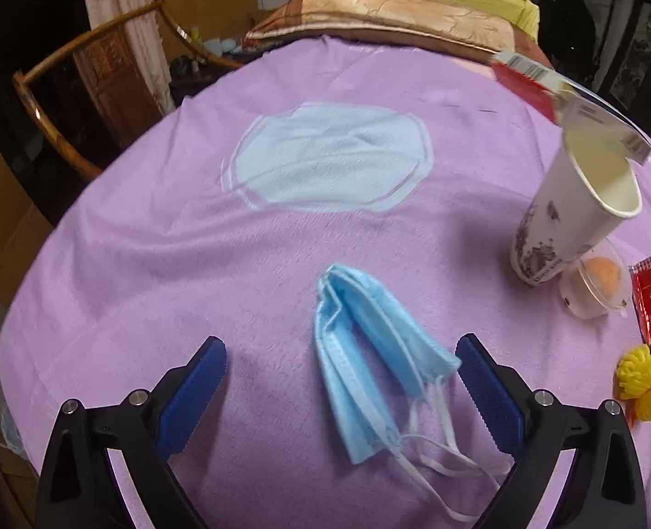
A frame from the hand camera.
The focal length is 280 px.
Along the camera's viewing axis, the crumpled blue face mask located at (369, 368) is 11.6 cm out.
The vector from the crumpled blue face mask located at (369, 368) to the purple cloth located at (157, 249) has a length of 13.7 cm.
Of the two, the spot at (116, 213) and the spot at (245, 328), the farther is the spot at (116, 213).
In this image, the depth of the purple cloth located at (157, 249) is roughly 14.9 cm.
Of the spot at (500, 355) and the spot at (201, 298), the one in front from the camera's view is the spot at (500, 355).
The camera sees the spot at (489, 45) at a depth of 32.3 cm.
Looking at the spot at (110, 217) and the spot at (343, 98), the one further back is the spot at (343, 98).
